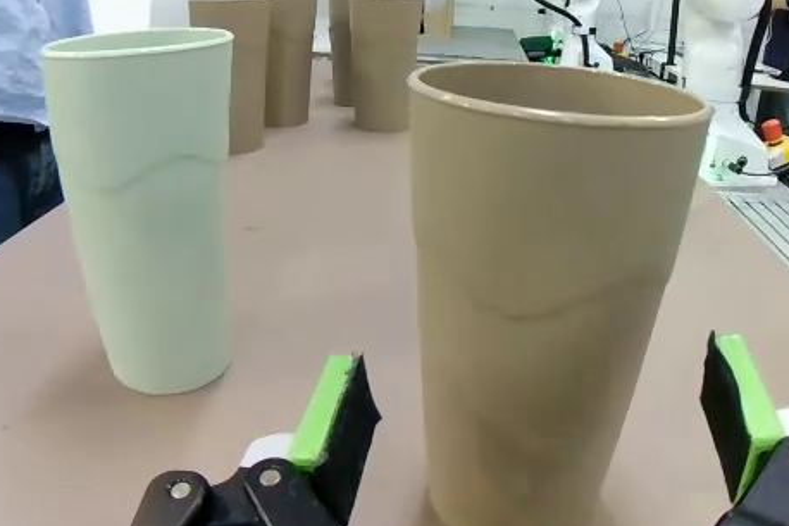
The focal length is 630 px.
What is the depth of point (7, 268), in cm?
34.6
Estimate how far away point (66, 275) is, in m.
0.35
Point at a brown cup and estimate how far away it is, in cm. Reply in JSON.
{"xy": [293, 7], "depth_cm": 68.2}
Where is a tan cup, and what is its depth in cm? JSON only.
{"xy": [386, 23], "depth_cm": 69.1}
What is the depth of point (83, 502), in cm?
18.6
